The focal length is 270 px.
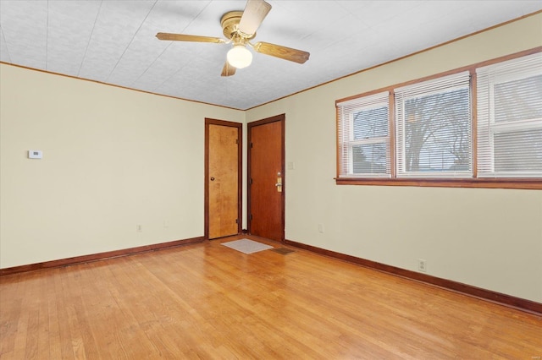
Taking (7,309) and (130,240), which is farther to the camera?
(130,240)

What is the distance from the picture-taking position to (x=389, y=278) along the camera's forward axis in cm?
308

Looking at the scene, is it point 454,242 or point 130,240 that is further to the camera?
point 130,240

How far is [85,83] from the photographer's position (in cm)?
372

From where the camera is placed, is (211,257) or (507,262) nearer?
(507,262)

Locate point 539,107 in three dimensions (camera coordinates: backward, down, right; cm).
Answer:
(-226, -61, 225)

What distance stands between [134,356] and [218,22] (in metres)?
2.65

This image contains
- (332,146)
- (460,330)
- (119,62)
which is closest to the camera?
(460,330)

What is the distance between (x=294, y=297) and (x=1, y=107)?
3978mm

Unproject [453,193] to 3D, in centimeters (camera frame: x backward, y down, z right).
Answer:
(-273, 13, 185)

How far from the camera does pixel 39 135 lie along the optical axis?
3393 millimetres

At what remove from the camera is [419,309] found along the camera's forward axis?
235 centimetres

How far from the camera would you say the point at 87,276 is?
125 inches

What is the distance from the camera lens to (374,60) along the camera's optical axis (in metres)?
3.19

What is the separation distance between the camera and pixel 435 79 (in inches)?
112

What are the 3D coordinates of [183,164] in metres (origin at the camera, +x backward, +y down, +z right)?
(-4.68, -0.27, -1.52)

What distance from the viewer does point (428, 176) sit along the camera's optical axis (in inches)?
116

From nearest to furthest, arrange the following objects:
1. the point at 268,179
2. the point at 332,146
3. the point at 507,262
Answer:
the point at 507,262, the point at 332,146, the point at 268,179

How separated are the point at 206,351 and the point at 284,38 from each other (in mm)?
2764

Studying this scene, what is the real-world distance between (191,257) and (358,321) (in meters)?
2.55

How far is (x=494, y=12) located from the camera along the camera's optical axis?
7.34ft

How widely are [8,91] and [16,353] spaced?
300cm

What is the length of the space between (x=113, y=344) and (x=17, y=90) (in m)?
3.29
